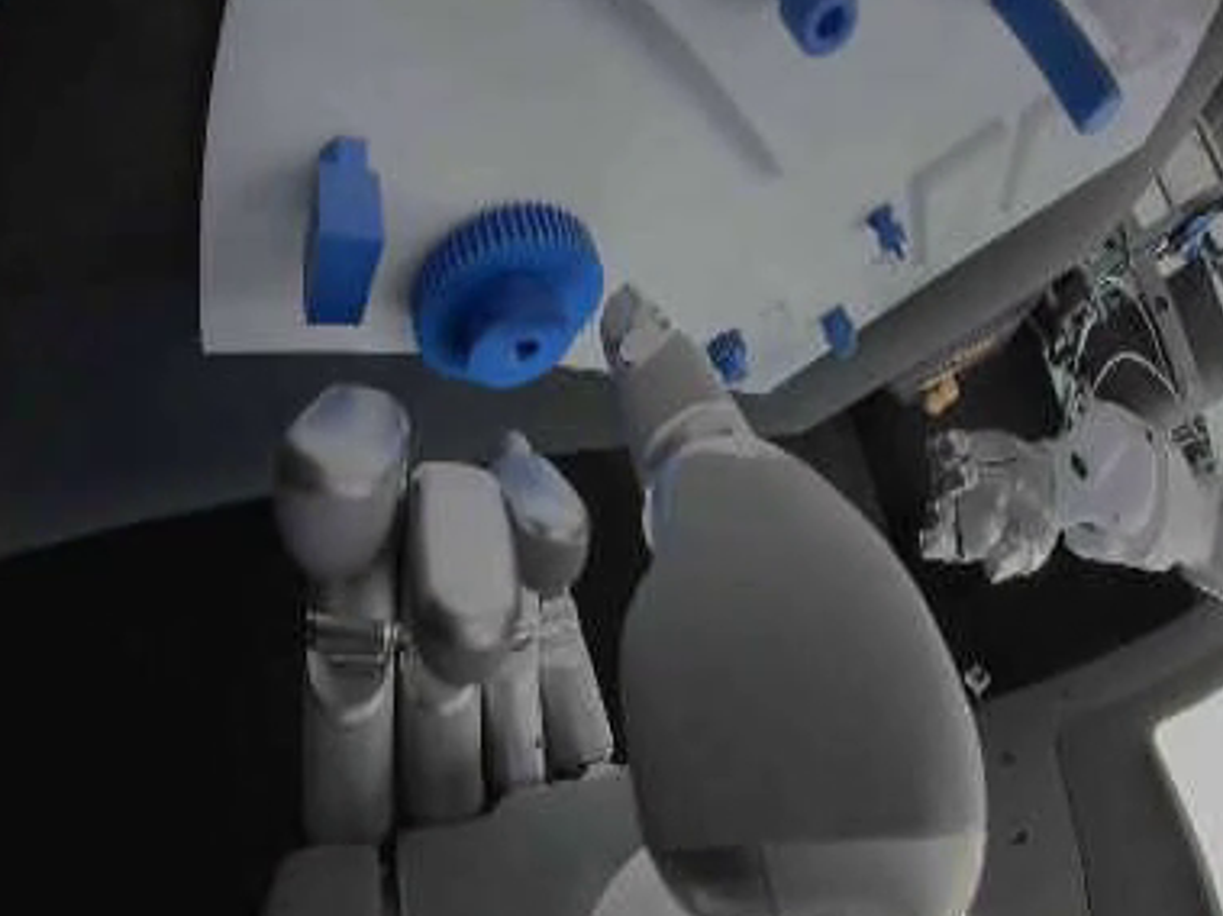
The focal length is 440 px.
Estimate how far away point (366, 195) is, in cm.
6.2
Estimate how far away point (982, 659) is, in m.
1.946
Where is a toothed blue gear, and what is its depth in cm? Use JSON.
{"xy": [498, 304], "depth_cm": 10.7}
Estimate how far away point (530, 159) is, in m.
0.089
